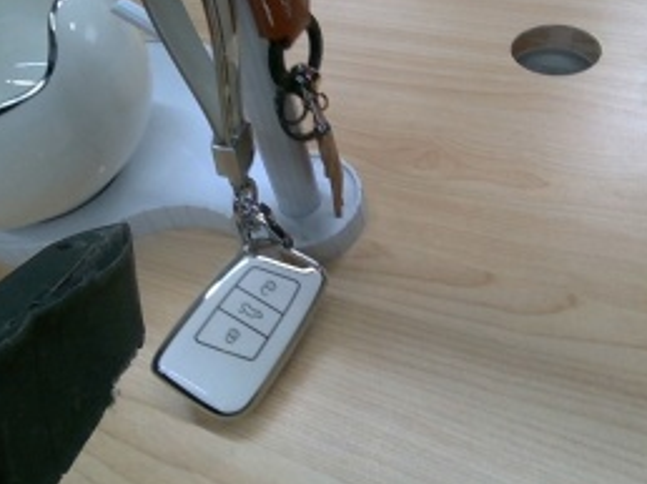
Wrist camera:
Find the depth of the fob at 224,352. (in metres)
0.195 metres
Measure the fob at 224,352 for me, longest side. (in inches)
2.5 inches
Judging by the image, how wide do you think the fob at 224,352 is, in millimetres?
39 millimetres
